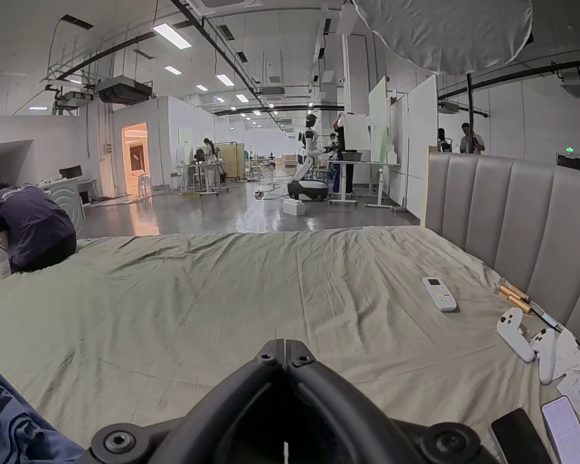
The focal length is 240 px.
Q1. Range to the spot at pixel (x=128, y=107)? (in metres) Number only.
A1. 5.73

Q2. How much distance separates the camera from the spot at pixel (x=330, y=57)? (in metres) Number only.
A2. 5.73

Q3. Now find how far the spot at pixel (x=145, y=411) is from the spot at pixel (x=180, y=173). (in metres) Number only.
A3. 7.11

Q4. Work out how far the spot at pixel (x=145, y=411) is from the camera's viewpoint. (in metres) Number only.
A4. 0.24

